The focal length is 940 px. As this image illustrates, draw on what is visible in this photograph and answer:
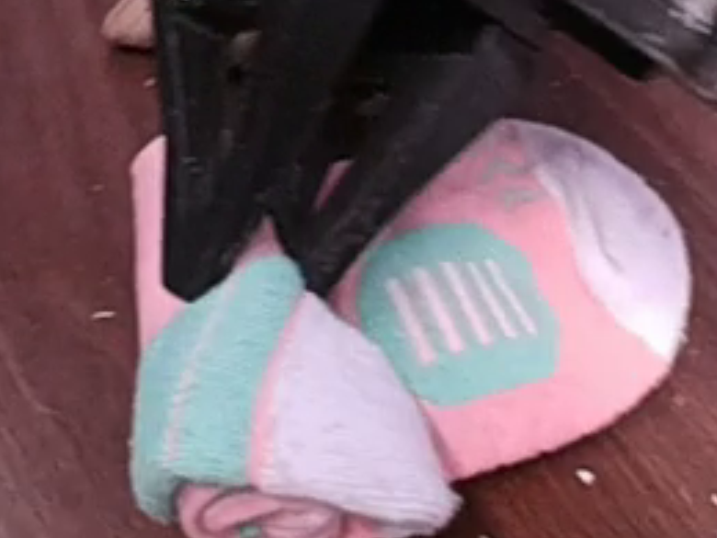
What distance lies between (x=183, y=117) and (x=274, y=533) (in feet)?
0.283

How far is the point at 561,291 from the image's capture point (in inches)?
8.86

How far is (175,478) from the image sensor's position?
0.158 meters

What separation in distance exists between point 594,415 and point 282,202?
0.088 meters

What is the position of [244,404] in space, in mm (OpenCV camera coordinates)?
(-20, 24, 162)

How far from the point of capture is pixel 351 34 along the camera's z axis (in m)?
0.168

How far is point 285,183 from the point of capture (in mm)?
190

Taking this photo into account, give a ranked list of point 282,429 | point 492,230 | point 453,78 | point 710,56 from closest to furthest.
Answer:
point 710,56 < point 282,429 < point 453,78 < point 492,230

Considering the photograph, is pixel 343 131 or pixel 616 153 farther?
pixel 616 153

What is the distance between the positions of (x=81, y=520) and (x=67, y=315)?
0.051 m

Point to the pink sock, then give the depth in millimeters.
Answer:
[508, 291], 223 millimeters

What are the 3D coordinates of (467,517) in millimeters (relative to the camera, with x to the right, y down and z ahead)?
(25, 57, 209)

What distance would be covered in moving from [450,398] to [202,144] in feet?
0.256

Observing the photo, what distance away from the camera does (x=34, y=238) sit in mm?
227

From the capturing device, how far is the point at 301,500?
0.160 meters

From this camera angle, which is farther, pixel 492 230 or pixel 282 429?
pixel 492 230

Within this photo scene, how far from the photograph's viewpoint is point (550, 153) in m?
0.242

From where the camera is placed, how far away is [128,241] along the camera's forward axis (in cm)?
23.2
